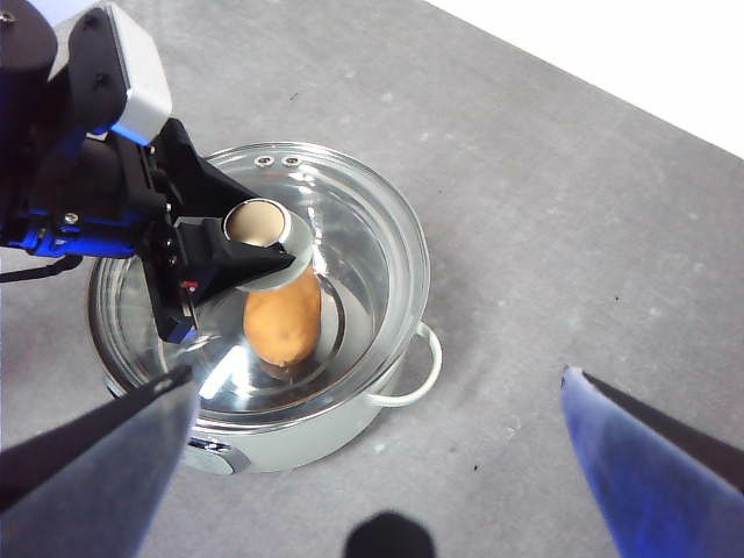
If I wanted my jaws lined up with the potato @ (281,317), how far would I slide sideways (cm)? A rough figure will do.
left: 8
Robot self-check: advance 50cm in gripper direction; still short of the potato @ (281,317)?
No
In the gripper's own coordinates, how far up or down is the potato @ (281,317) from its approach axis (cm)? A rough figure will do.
down: 11
